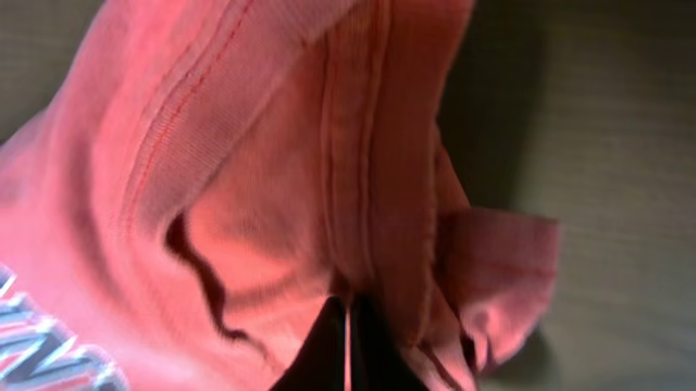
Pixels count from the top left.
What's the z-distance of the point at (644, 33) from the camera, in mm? 101 mm
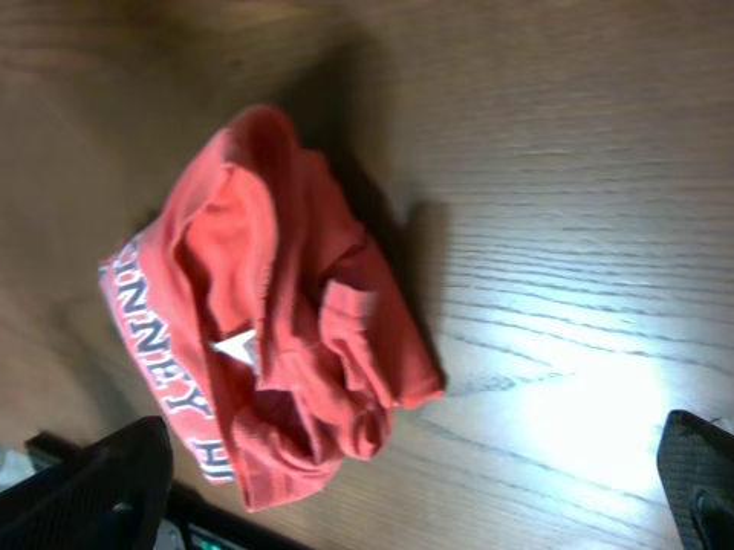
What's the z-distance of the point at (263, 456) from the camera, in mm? 265 mm
